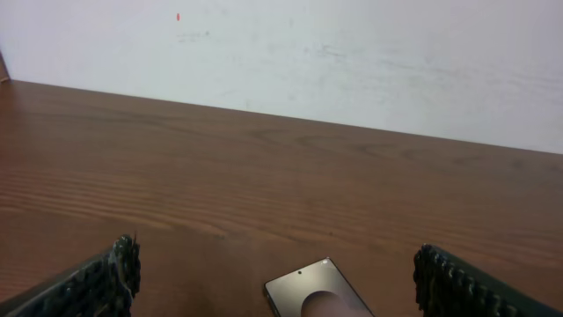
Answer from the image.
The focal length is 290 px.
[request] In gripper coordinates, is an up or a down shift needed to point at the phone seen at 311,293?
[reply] Move the gripper down.
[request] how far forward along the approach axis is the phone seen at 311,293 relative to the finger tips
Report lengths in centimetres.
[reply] 10.8 cm more.
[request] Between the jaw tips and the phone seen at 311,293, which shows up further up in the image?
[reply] In the image, the jaw tips appear further up.
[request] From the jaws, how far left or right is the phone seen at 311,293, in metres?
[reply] Should be 0.026 m right.
